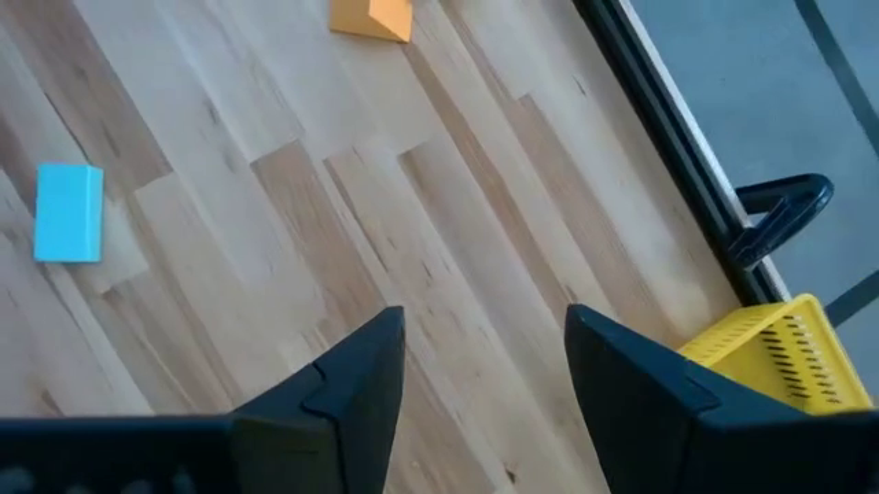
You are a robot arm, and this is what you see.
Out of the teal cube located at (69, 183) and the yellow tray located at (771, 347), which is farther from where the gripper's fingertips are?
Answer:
The yellow tray.
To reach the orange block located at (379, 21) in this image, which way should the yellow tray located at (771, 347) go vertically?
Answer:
Up.
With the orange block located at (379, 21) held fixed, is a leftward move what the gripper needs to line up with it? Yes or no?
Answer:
Yes.
